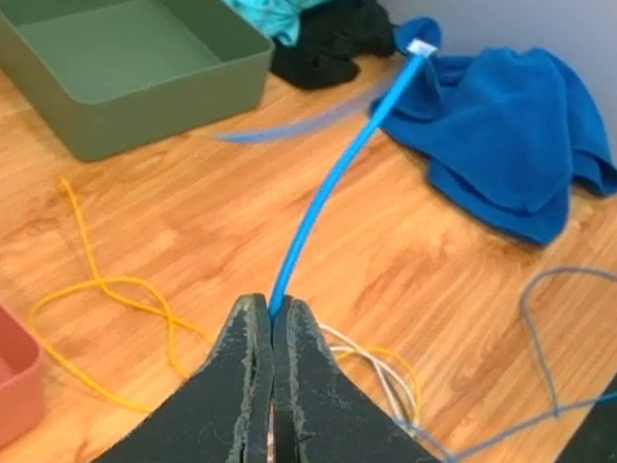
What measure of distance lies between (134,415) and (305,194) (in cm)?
23.8

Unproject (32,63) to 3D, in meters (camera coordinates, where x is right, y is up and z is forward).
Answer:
(-0.214, 0.130, 0.637)

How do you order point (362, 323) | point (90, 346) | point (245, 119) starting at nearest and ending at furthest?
point (90, 346), point (362, 323), point (245, 119)

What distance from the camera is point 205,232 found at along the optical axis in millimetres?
610

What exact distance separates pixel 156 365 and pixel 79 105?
8.02 inches

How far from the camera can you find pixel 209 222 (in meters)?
0.617

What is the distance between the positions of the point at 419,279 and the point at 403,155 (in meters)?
0.141

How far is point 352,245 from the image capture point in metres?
0.629

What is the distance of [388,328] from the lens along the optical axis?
58.0 centimetres

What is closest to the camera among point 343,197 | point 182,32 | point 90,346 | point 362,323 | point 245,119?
point 90,346

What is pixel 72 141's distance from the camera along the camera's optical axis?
0.630m

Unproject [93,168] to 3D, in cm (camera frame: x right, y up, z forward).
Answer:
(-16.5, 4.8, 63.3)

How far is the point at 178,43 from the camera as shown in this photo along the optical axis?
30.28 inches

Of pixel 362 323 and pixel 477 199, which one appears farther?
pixel 477 199

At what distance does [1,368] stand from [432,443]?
10.43 inches

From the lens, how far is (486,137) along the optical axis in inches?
27.31

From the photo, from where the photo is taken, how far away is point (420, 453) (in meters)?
0.080

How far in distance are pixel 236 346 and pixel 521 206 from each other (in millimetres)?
597

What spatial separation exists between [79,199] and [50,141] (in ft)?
0.224

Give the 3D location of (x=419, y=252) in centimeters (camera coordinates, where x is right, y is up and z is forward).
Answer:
(8.3, -1.5, 63.8)

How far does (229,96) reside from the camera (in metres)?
0.687

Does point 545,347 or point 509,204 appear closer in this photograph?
point 545,347

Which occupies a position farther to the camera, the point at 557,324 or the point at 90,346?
the point at 557,324
